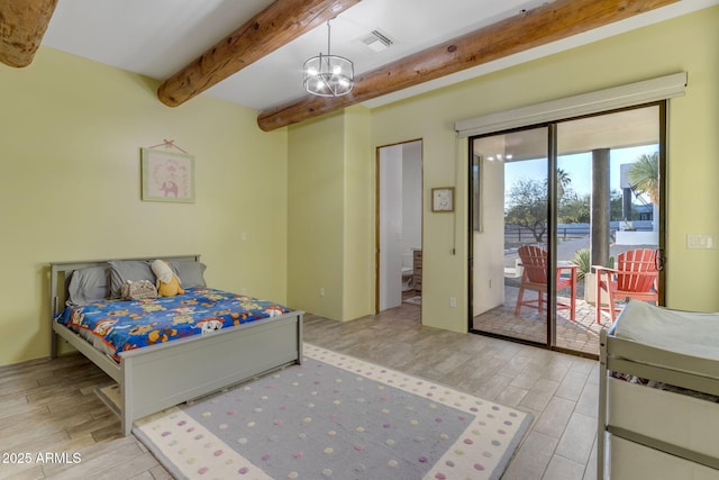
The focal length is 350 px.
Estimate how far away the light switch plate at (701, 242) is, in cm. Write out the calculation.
Endpoints: (686, 241), (716, 242)
True span ≈ 23.5 cm
Span in pixels = √((716 - 686)² + (242 - 241)²) = 30 px
Depth = focal length × true span / span in pixels = 350 × 23.5 / 30 = 274.2 cm
